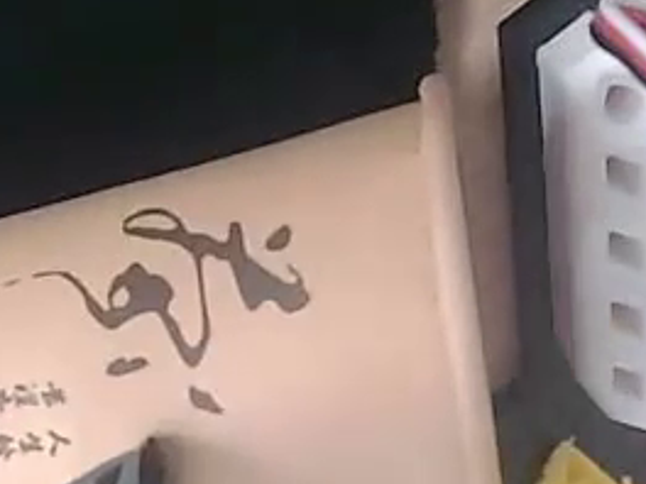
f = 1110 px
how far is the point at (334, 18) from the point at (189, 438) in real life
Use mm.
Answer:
66
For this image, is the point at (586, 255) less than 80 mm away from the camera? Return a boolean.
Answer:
false
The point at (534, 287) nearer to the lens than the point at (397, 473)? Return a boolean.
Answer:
false
